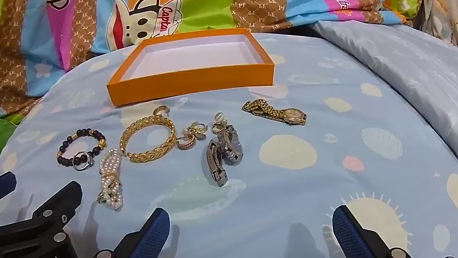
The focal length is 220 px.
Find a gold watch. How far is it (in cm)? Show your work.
Pixel: (259, 107)
Edges: (245, 103), (305, 119)
Size in the image = sqrt((305 - 245)**2 + (119 - 103)**2) = 62 px
Real size ~ 6.5 cm
Distance = focal length * real size / size in the image = 220 * 6.5 / 62 = 23.1 cm
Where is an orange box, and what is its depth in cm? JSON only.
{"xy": [177, 64], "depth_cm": 31.4}
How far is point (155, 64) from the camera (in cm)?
31.8
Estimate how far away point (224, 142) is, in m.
0.17
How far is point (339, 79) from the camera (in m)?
0.29
